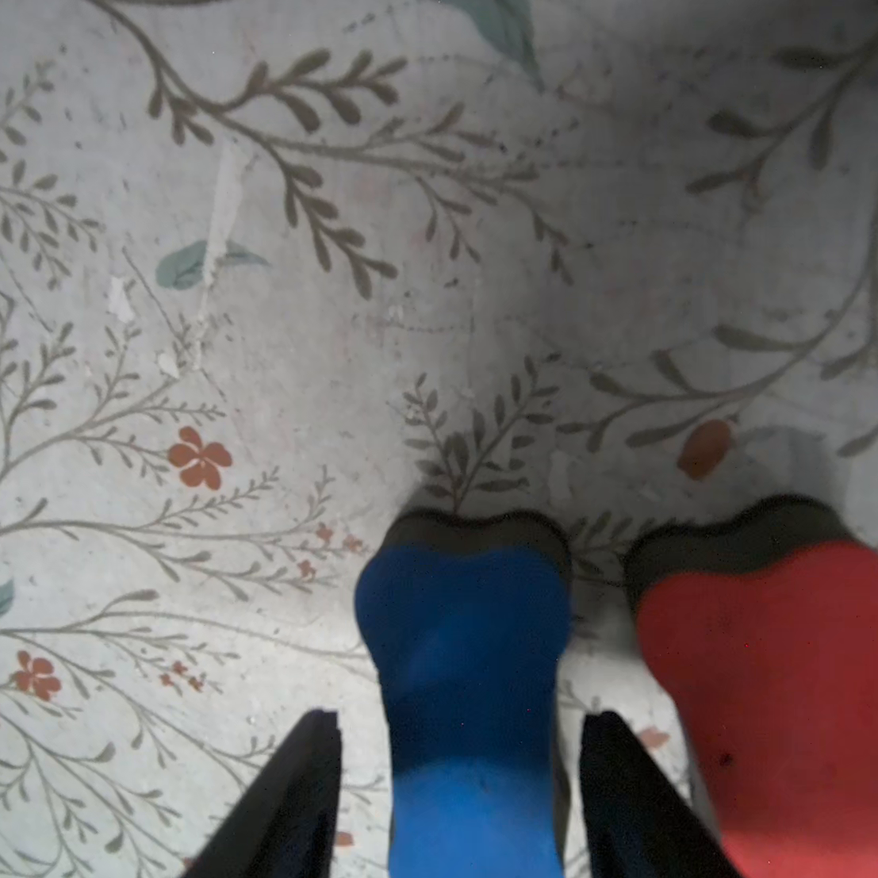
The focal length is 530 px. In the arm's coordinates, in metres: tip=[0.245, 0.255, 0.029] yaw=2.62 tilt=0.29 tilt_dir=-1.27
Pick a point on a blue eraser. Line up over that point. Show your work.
Blue eraser: at (471, 628)
Where the gripper would land: (468, 739)
Gap right in the picture ≈ 0.000 m
Gap up in the picture ≈ 0.022 m
Picture right, in the arm's axes = (cos(yaw), sin(yaw)) = (cos(2.62), sin(2.62)) = (-0.867, 0.498)
Picture up, in the arm's axes = (-sin(yaw), cos(yaw)) = (-0.498, -0.867)
Move = gap right × picture right + gap up × picture up = 0.000 × (-0.867, 0.498) + 0.022 × (-0.498, -0.867) = (-0.011, -0.019) m
Goal = tip + move = (0.245, 0.255) + (-0.011, -0.019) = (0.234, 0.236) m
Distance to move = √((-0.011)² + (-0.019)²) = 0.022 m
Already lined up (within 0.02 m)? 0.022 ≥ 0.02, so no
